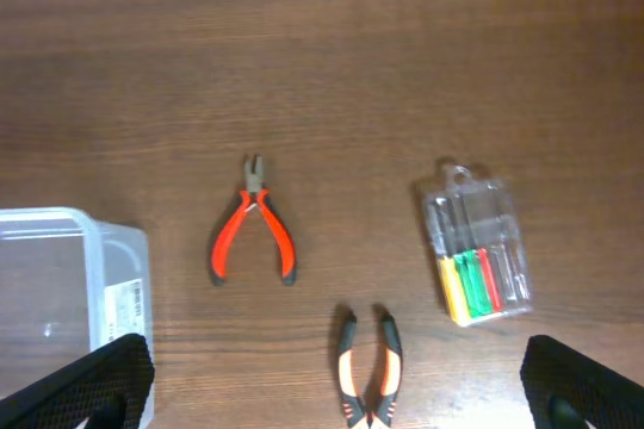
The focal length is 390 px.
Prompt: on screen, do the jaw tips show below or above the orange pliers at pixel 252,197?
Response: below

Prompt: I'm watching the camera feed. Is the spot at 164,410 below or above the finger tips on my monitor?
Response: below

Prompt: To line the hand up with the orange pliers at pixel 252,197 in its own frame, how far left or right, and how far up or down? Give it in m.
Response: left 0.073 m; down 0.054 m

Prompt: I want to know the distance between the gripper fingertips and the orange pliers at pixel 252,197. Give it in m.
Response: about 0.251 m

